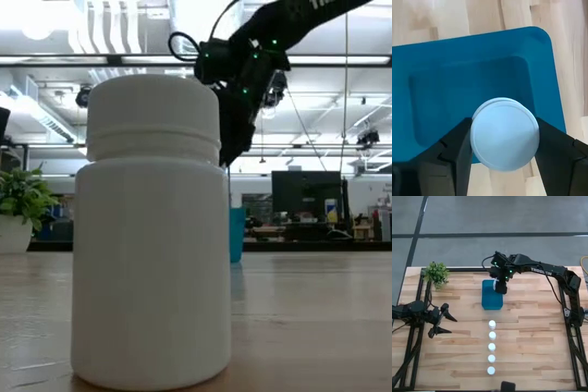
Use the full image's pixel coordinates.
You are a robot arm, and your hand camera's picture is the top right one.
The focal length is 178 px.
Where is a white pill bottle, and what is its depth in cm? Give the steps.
Position in the image: (505, 135)
Endpoints: (504, 97), (504, 171)
Span in the image = 171 - 97 = 74 px
Real span ~ 3.8 cm
Depth = focal length * real span / span in the image = 178 * 3.8 / 74 = 9.1 cm
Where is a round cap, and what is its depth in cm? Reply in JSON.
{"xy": [478, 135], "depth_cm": 9.0}
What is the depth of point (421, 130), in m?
0.242
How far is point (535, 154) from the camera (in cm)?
9.1
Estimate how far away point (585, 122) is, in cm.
24.2
